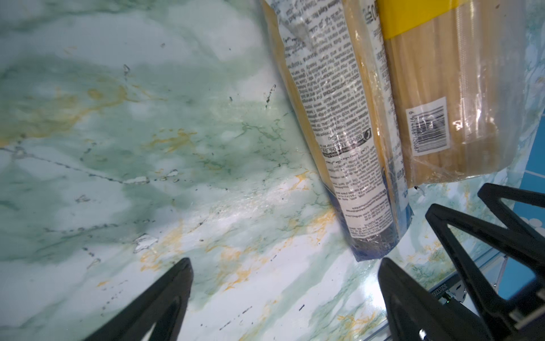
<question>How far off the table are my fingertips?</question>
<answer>~5.2 cm</answer>
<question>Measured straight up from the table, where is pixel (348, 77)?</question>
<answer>~3.5 cm</answer>
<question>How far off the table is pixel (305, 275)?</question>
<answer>~0.0 cm</answer>
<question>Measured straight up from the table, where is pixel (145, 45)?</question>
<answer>~0.0 cm</answer>
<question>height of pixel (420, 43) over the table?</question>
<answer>~4.2 cm</answer>
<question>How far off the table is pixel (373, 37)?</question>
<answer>~3.4 cm</answer>
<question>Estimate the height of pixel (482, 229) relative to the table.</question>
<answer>~8.0 cm</answer>
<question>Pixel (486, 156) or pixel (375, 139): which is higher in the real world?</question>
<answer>Pixel (486, 156)</answer>
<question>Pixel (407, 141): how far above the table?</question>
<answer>~3.2 cm</answer>
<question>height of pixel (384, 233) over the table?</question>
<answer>~3.1 cm</answer>
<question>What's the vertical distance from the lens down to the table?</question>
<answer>~12.2 cm</answer>
